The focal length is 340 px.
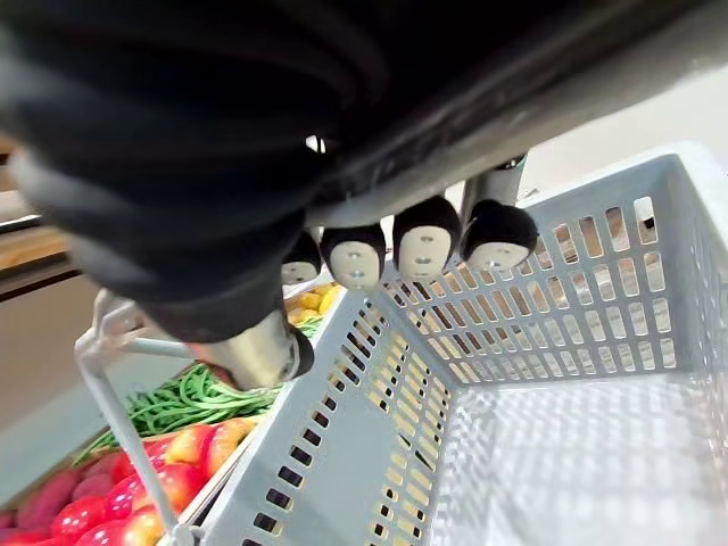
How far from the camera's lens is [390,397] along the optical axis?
0.32 meters

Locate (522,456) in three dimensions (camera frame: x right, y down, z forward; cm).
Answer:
(14.9, 15.1, 30.5)

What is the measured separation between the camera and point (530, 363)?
32.3 centimetres

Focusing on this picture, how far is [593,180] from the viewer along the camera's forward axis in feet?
0.70

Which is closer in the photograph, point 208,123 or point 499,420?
point 208,123

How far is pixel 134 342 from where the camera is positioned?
0.502 ft

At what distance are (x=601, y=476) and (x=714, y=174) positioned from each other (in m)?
0.23

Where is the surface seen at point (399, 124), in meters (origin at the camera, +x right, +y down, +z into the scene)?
(0.008, -0.028, 0.059)

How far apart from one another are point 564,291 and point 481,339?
3.48 inches

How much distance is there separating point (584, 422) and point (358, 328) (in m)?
0.21

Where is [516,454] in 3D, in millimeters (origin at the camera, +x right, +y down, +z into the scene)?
(146, 151, 309)

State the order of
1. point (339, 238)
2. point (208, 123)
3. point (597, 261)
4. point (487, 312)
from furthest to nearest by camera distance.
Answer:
point (487, 312)
point (597, 261)
point (339, 238)
point (208, 123)

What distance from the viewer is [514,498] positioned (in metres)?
0.28

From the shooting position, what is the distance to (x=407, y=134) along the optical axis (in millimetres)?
59

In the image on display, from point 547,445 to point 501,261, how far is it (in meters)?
0.27

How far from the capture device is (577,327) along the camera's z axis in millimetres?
279

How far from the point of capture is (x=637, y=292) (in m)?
0.24

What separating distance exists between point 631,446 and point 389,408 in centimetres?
19.0

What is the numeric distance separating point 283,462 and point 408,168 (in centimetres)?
22.2

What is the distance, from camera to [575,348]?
0.29 metres

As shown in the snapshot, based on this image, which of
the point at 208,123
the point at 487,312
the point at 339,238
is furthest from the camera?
the point at 487,312

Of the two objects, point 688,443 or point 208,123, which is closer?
point 208,123

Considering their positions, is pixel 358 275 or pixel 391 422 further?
pixel 391 422
